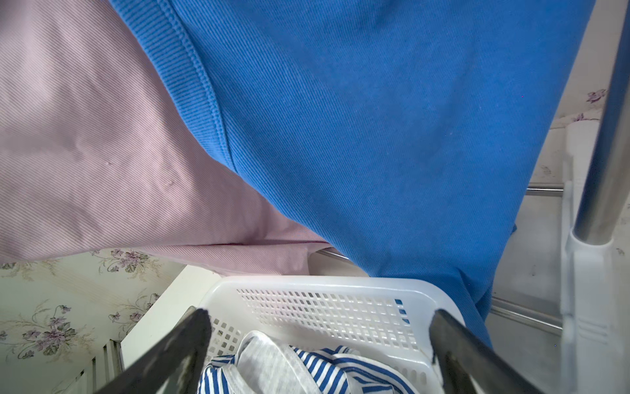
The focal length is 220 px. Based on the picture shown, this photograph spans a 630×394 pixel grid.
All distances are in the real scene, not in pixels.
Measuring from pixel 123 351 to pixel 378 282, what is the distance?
0.677 m

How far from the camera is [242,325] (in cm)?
36.3

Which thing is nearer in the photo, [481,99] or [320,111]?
[320,111]

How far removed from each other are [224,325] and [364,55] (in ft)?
1.263

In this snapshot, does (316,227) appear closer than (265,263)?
Yes

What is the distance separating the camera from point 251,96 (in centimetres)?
13.3

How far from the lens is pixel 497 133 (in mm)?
190

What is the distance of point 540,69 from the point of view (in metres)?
0.168

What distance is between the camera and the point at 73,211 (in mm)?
167

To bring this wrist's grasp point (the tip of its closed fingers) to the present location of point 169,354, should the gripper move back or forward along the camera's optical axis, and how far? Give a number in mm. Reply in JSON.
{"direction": "back", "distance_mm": 22}

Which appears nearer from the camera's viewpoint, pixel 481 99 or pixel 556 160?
pixel 481 99

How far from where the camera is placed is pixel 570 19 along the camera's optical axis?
0.506ft

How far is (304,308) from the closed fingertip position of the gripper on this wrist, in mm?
213

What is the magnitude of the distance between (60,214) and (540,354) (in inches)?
16.63

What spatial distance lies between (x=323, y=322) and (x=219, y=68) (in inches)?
11.07

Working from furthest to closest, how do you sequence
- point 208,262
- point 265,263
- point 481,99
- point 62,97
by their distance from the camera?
point 265,263 → point 208,262 → point 481,99 → point 62,97

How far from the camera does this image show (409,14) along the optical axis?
15.6 cm

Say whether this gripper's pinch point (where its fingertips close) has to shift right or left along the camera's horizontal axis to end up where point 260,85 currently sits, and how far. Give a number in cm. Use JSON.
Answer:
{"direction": "left", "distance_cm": 3.5}

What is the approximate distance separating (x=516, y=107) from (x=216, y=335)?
1.438ft

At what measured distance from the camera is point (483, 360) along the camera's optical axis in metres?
0.068

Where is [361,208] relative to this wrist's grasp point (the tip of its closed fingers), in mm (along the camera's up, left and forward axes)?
(40, -38, 98)

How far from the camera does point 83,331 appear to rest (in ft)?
1.867

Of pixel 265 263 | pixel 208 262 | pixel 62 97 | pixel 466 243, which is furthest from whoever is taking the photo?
pixel 265 263

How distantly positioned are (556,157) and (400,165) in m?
0.325

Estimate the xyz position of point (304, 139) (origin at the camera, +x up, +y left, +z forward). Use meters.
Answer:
(0.037, 0.009, 0.157)

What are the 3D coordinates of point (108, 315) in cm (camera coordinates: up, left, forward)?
(-30.4, 57.0, 60.0)

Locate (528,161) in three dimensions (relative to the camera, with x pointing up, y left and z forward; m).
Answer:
(0.027, -0.183, 0.191)
